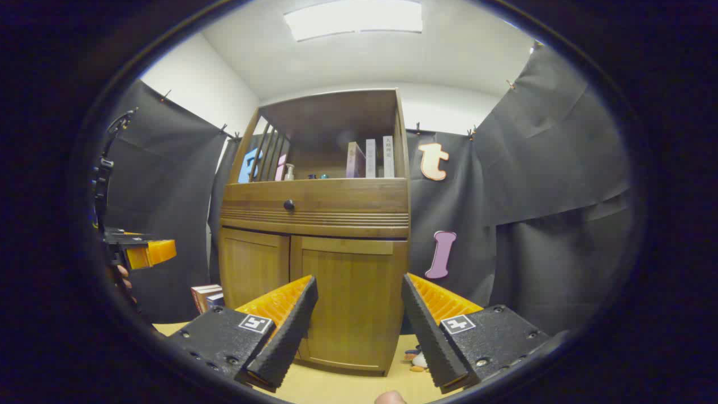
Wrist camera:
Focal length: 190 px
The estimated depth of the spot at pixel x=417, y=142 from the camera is 100.6 cm.
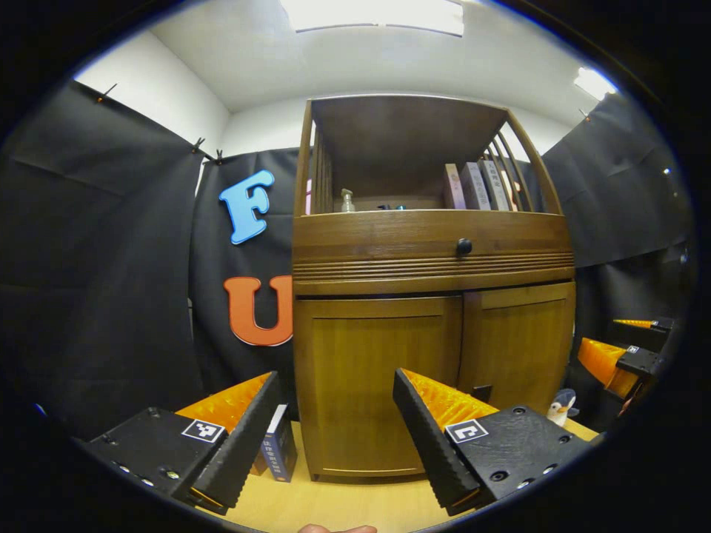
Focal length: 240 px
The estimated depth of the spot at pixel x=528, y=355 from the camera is 31.3 cm.
